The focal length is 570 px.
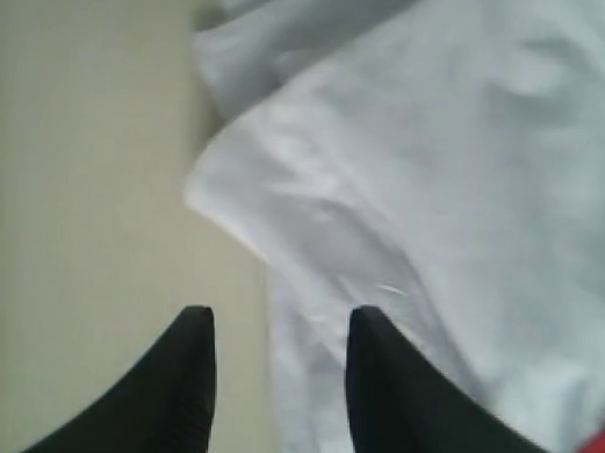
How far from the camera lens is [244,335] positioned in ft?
0.805

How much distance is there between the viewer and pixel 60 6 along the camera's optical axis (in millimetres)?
286

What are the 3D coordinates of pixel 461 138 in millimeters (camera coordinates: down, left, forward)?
(-36, -66, 238)

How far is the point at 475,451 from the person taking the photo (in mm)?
71

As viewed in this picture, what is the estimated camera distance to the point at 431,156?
236 millimetres

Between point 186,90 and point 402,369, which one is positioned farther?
point 186,90

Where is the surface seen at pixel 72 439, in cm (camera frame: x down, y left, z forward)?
(2.6, 2.8, 7.1)

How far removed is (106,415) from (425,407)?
0.043 m

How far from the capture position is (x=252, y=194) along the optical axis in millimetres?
248

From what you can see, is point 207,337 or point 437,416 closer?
point 437,416

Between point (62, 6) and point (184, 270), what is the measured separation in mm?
154

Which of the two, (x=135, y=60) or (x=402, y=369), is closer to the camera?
(x=402, y=369)

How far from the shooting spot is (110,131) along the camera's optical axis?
0.886 ft

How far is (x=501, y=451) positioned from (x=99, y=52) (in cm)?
26.6

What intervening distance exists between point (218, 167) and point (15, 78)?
0.124m

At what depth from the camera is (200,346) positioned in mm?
99

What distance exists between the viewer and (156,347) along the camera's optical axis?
0.097 m
